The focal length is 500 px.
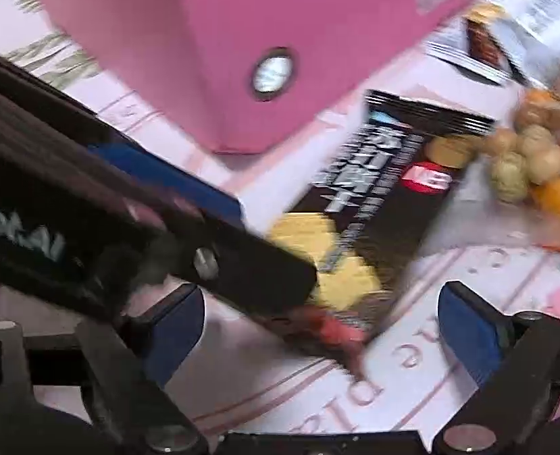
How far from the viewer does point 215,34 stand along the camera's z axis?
0.601ft

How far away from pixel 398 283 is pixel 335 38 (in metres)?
0.123

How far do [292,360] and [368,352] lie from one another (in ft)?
0.084

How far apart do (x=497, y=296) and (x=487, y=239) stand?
0.024m

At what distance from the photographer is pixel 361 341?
0.167m

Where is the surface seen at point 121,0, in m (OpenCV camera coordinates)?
(-0.074, -0.102, 0.206)

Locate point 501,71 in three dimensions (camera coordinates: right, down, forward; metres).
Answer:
(0.117, -0.081, 0.239)

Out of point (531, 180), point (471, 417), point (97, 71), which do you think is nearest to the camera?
point (471, 417)

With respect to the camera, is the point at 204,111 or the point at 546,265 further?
the point at 204,111

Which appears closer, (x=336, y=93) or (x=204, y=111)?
(x=204, y=111)

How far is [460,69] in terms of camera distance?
0.812 feet

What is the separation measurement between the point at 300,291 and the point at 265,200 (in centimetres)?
8.9

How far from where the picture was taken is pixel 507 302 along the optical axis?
0.162 m

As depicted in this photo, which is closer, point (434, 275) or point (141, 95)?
point (434, 275)

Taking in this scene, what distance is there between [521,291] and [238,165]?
137 mm

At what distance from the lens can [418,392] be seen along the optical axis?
0.151m

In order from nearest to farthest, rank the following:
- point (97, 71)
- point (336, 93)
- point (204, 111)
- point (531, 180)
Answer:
point (531, 180), point (204, 111), point (336, 93), point (97, 71)

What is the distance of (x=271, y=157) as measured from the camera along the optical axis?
0.234 meters

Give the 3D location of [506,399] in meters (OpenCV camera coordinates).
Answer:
(0.034, 0.027, 0.069)

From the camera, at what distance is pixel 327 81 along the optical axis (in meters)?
0.241

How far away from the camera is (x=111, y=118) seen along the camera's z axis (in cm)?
27.4

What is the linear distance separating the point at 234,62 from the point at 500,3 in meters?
0.157

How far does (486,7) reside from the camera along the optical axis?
241mm
